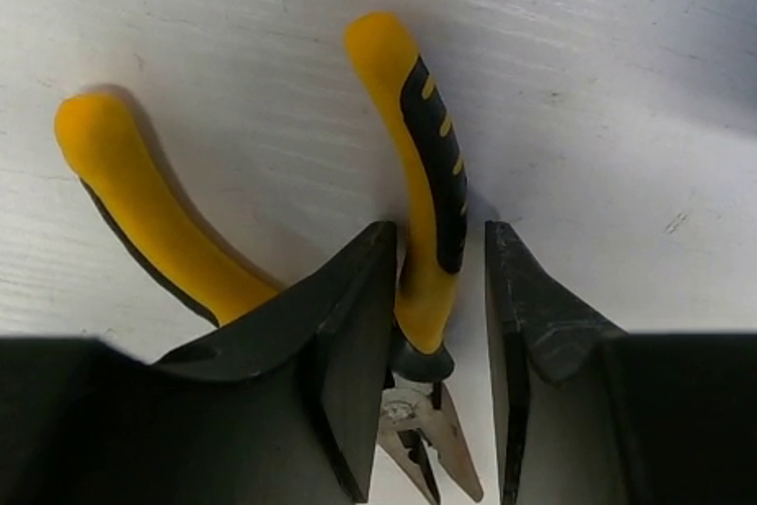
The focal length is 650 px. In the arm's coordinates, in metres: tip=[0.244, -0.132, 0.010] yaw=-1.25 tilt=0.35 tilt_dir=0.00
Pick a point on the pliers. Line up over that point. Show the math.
Pliers: at (184, 256)
Spot straight below the gripper: (437, 235)
Offset right in the picture ≈ -0.053 m
Offset up in the picture ≈ 0.007 m (measured parallel to the ground, though from here the point appears below the landing spot)
Picture right, in the arm's axes = (cos(yaw), sin(yaw)) = (cos(-1.25), sin(-1.25)) = (0.315, -0.949)
Picture up, in the arm's axes = (-sin(yaw), cos(yaw)) = (0.949, 0.315)
Move = offset right × picture right + offset up × picture up = -0.053 × (0.315, -0.949) + 0.007 × (0.949, 0.315) = (-0.010, 0.053) m
Goal = tip + move = (0.244, -0.132) + (-0.010, 0.053) = (0.234, -0.079) m
Distance to move = √((-0.010)² + 0.053²) = 0.054 m
Lined up already (within 0.02 m)? 0.054 ≥ 0.02, so no
